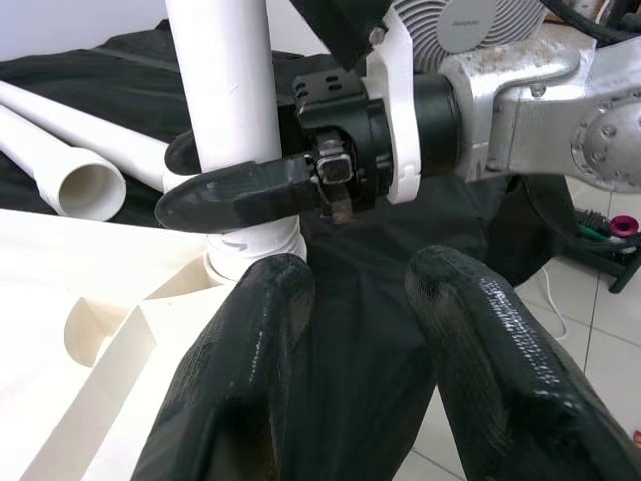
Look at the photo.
The surface at (78, 437) sits 16.1 cm from the camera.
The surface at (237, 243) sits 19.3 cm from the camera.
From the lens, the surface at (82, 407) is about 16.4 cm away.
The z-distance from the camera to the surface at (180, 20) is 15.1 cm.
The photo places the surface at (273, 162) at a depth of 16.3 cm.
